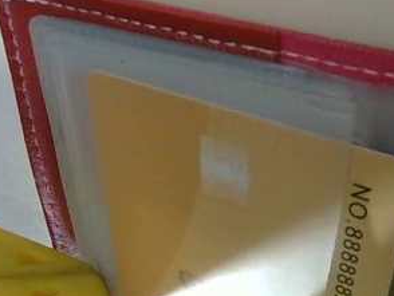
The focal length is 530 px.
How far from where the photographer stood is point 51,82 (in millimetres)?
105

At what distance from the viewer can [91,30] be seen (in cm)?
9.7

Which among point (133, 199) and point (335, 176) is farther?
point (133, 199)

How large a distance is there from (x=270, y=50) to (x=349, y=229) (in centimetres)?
2.8

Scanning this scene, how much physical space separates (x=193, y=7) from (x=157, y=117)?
0.059 feet

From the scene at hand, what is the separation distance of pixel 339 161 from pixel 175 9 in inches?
1.43

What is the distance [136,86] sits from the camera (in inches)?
3.57

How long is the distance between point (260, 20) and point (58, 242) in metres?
0.08

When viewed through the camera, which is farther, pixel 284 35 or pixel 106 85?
pixel 106 85

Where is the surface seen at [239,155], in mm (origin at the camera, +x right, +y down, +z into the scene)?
(6, 1, 79)

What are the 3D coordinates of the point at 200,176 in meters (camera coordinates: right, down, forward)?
(0.001, 0.005, 0.086)

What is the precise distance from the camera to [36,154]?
117mm

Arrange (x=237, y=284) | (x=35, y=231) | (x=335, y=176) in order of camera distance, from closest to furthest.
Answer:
(x=335, y=176)
(x=237, y=284)
(x=35, y=231)

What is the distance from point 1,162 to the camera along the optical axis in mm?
143

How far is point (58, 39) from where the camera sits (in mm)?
100

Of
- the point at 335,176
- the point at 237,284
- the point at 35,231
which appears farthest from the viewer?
the point at 35,231

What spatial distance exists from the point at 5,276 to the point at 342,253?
6.8 centimetres

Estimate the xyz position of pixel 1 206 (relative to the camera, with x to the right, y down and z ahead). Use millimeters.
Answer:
(-53, 17, 154)

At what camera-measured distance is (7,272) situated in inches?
4.28

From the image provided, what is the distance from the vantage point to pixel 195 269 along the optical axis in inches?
3.76

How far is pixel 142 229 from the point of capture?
10.0 centimetres

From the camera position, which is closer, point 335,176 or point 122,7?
point 335,176

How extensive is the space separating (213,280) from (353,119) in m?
0.04
